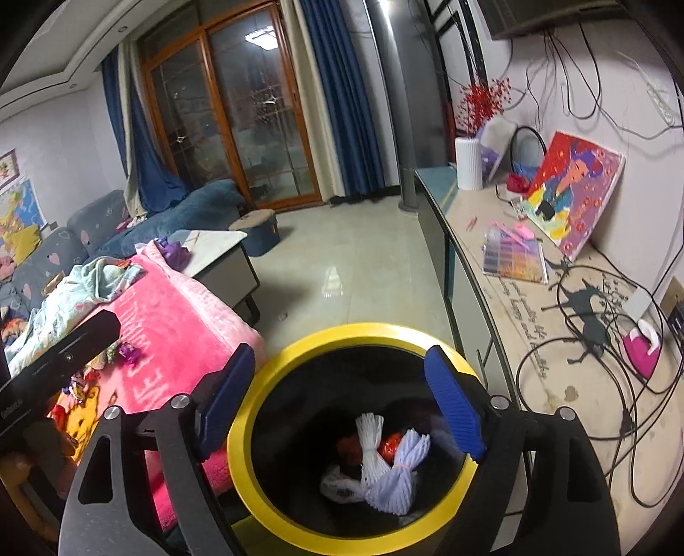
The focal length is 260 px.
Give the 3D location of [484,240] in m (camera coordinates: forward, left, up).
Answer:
(0.568, -0.356, 0.099)

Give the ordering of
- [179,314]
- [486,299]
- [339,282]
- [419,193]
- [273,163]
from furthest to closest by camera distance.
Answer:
[273,163] > [339,282] > [419,193] > [486,299] > [179,314]

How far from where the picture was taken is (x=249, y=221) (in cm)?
169.1

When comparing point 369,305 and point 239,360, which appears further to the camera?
point 369,305

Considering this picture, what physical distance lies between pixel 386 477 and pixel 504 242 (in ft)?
1.69

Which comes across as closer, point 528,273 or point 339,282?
point 528,273

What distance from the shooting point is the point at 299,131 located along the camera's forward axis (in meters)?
2.09

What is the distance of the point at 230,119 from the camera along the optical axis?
2.06 meters

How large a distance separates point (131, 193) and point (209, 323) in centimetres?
261.6

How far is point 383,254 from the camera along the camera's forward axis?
1.45 meters

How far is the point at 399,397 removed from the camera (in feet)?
1.18

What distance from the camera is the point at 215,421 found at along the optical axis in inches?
2.81

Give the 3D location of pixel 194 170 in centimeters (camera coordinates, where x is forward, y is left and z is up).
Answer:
(236.9, 158.3, 120.5)

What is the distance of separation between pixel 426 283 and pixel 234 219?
6.072 ft

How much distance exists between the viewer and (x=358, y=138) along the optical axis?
1775mm

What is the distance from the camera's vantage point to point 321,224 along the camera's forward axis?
1.95 metres

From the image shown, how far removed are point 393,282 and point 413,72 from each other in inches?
52.36

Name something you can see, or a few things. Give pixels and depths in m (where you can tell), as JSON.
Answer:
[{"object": "yellow-rimmed black bin", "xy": [355, 332], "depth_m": 0.326}, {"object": "white vase", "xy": [468, 165], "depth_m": 0.796}, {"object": "low cabinet", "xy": [513, 300], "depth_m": 0.399}, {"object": "painting", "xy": [573, 193]}]
